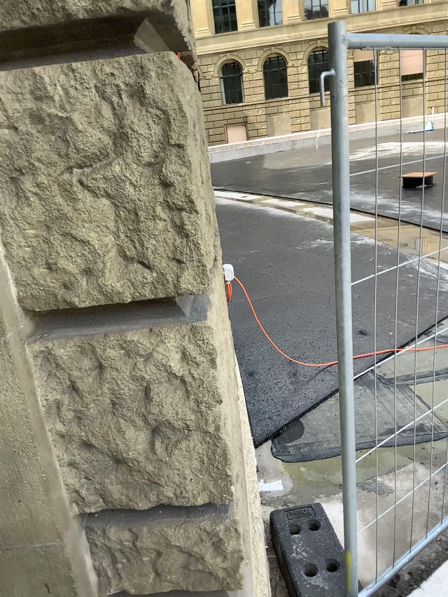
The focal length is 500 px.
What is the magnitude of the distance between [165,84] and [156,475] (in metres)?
0.83

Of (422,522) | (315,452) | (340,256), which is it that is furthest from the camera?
(315,452)

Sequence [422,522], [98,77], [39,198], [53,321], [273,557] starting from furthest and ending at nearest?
[422,522] > [273,557] > [53,321] > [39,198] > [98,77]

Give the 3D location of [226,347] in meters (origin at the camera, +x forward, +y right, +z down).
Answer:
(1.29, 0.00, 0.13)

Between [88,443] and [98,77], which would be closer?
[98,77]

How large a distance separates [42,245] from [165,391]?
39cm

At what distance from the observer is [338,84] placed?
41.2 inches

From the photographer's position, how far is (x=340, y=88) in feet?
3.48

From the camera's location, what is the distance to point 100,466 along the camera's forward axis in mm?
1139

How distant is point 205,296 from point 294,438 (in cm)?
207

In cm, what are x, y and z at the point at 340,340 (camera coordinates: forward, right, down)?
(137, 32, 12)

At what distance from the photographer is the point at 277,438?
9.84 feet

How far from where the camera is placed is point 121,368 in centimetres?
105

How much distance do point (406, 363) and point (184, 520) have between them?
2616 mm

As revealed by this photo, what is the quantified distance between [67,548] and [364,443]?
1.98 m

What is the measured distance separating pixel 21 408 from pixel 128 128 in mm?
597

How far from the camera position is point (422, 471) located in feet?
8.50

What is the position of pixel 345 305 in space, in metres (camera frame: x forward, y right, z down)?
(1.34, 0.32, 0.02)

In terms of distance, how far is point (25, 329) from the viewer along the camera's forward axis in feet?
3.34

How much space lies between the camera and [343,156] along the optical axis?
1.15 meters

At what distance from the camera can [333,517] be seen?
224 centimetres

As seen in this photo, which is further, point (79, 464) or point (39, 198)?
point (79, 464)

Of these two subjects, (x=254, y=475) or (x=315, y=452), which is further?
(x=315, y=452)
